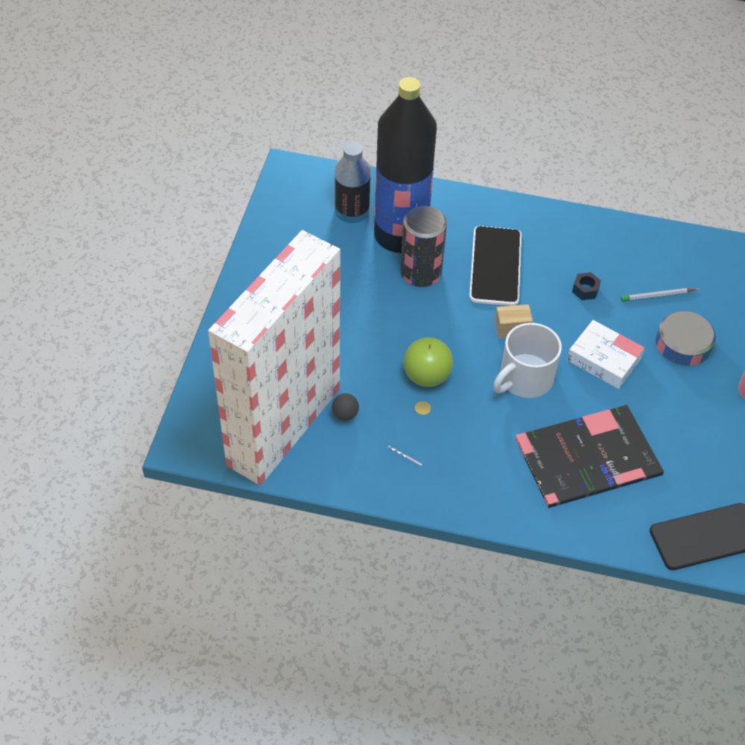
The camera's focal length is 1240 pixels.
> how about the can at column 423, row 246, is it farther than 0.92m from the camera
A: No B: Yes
B
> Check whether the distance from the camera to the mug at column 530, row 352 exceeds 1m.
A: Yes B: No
A
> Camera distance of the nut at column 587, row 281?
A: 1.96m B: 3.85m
A
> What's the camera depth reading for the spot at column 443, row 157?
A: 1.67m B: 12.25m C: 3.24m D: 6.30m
C
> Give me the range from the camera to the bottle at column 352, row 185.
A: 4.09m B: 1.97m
B
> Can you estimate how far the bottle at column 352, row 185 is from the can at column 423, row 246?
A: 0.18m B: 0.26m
A
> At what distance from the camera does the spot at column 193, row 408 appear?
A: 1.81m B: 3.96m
A
